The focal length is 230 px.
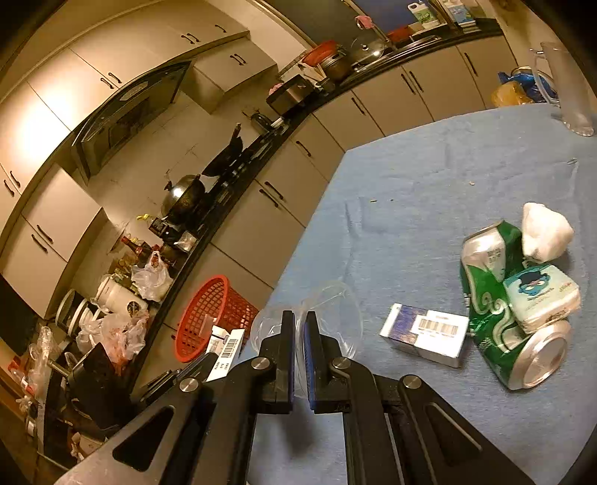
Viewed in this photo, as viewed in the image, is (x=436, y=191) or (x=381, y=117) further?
(x=381, y=117)

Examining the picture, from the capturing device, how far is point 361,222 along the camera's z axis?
35.2cm

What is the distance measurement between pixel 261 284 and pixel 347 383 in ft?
3.35

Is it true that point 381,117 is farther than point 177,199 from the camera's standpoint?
Yes

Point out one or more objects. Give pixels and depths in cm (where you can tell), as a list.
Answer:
- small blue-and-white box (425, 332): 15.4 cm
- tissue pack (541, 299)
- clear plastic cup (332, 317)
- table (398, 249): 27.0 cm
- white wad (545, 231)

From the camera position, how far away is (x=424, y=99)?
908 millimetres

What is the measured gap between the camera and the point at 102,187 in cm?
96.8

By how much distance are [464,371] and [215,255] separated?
0.93 meters

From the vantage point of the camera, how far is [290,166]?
3.994ft

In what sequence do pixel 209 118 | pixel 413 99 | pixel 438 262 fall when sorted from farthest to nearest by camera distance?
pixel 209 118 → pixel 413 99 → pixel 438 262

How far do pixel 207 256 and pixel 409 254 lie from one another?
82.3cm

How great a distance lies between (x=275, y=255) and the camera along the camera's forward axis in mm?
1133

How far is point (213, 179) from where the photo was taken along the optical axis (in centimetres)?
141.6

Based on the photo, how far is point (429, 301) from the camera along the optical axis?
0.20 metres

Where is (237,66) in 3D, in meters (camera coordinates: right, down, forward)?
(-0.431, -1.448, 1.242)

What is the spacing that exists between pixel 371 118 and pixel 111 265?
1802 mm

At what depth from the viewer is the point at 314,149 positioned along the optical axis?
4.409 ft

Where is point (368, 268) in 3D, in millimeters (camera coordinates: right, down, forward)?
(97, 14, 286)
